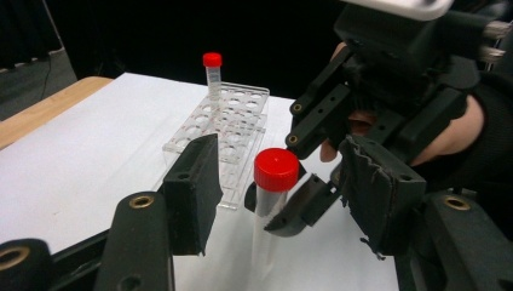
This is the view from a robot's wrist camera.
[INFO] object width the red cap seen at (276, 163): 0.8 inches
[INFO] the red cap seen at (276, 163) camera depth: 4.9 inches
